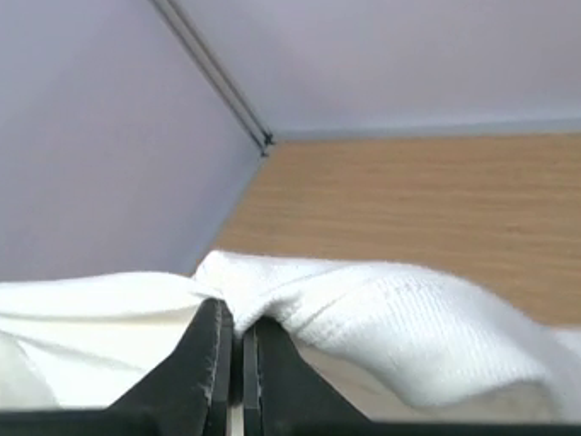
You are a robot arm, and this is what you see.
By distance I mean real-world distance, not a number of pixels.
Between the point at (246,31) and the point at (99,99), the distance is 25.7 centimetres.
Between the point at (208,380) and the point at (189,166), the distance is 106.8 centimetres.
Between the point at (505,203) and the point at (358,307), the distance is 76.4 centimetres.
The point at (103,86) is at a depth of 100.7 centimetres.
